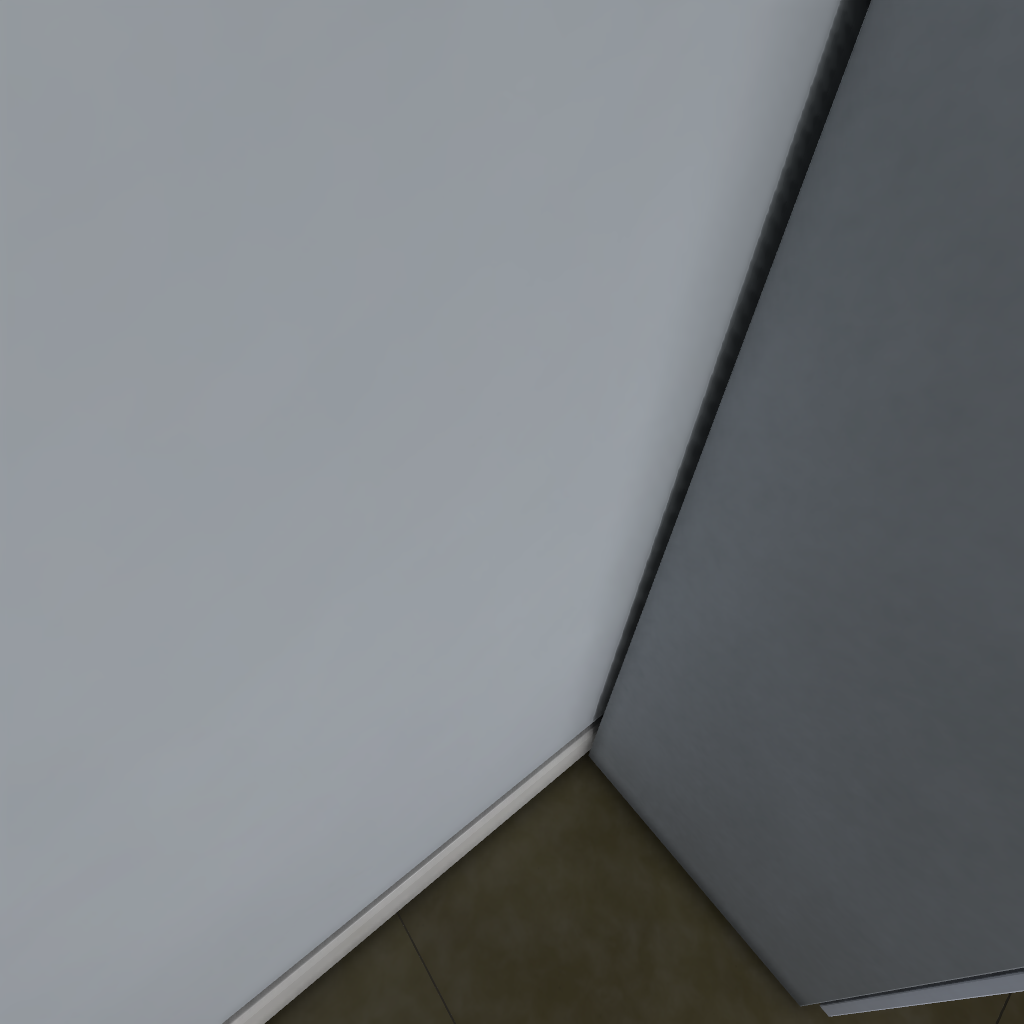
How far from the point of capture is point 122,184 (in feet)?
0.582

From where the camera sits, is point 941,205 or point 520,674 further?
point 520,674

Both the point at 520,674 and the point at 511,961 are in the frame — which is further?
the point at 511,961

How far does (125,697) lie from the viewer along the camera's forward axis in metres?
0.302

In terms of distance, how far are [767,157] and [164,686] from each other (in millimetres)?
510

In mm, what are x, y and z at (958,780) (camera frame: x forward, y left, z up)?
(474, -386, -232)

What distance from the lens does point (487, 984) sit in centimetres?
84.0

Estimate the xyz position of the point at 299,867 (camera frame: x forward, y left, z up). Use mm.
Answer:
(583, 226, -378)

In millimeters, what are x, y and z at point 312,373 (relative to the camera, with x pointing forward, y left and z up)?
(258, 94, 65)

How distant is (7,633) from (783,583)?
0.570m

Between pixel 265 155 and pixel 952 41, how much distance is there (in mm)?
365

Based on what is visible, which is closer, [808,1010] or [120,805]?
[120,805]

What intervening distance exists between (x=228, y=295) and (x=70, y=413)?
0.240 feet

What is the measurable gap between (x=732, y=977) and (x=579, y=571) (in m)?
0.772

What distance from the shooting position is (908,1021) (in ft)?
2.737

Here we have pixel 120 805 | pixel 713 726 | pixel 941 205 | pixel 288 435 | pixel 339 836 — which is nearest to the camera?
pixel 288 435

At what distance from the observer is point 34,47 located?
0.150 meters

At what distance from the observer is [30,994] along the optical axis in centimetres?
41.1

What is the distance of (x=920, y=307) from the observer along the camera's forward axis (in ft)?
1.172

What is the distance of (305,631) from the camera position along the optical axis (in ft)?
1.193

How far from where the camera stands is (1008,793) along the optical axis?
443 mm

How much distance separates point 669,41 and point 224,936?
82.6cm

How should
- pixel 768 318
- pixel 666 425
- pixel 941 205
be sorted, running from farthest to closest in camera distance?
pixel 666 425 > pixel 768 318 > pixel 941 205
